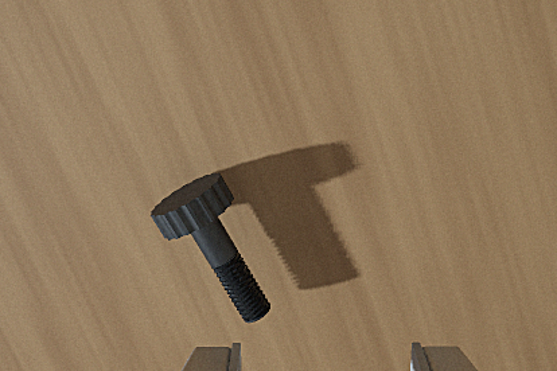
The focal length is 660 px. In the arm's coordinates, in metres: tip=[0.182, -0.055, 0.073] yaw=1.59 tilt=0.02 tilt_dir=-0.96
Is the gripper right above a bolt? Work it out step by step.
Bolt: pixel (213, 239)
Going straight down, the gripper lands at: (313, 192)
Error right in the image ~ -0.030 m
Error up in the image ~ -0.008 m
Image right, in the arm's axes = (cos(yaw), sin(yaw)) = (cos(1.59), sin(1.59)) = (-0.019, 1.000)
Image up, in the arm's axes = (-sin(yaw), cos(yaw)) = (-1.000, -0.019)
Move = error right * image right + error up * image up = -0.030 * (-0.019, 1.000) + (-0.008) * (-1.000, -0.019) = (0.009, -0.030) m
Goal = tip + move = (0.182, -0.055) + (0.009, -0.030) = (0.191, -0.085) m
Distance to move = sqrt(0.009**2 + (-0.030)**2) = 0.031 m
Lined up (within 0.02 m)? 0.031 >= 0.02, so no
